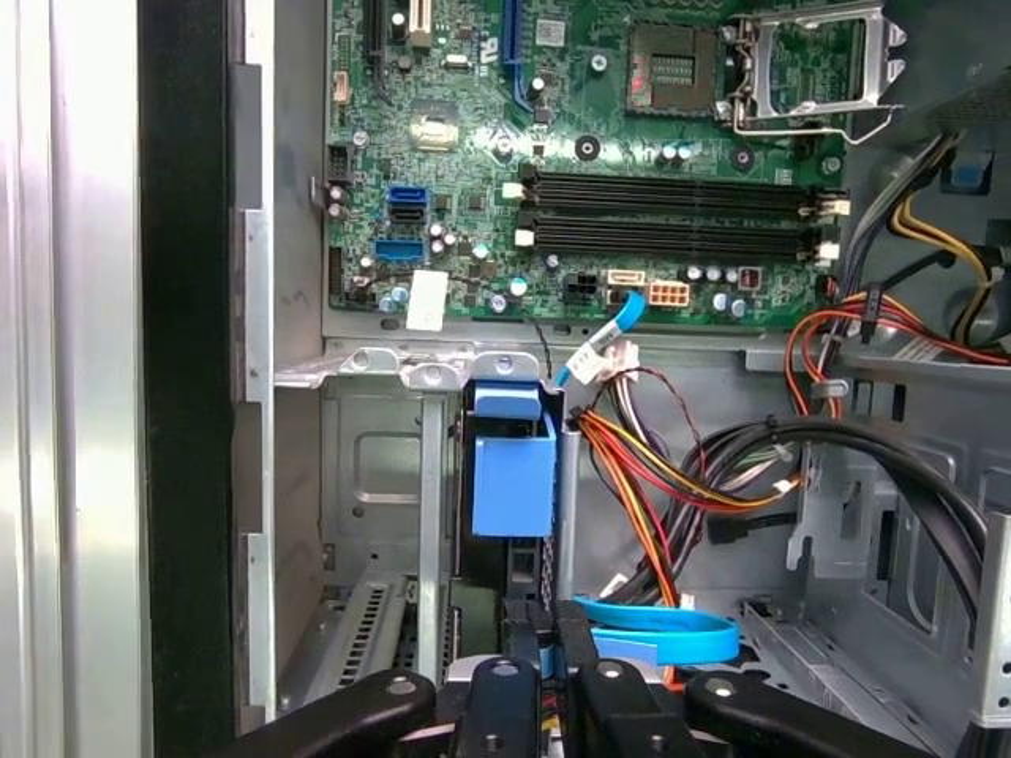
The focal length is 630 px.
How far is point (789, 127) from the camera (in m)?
0.295
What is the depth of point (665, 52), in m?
0.291
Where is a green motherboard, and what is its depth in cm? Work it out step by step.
Pixel: (539, 150)
Opposite edges: (329, 164), (841, 164)
Size in the image = 841 - 329 = 512 px
Actual size ≈ 24.3 cm
Depth = focal length * actual size / size in the image = 630 * 24.3 / 512 = 29.9 cm
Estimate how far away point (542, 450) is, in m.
0.164
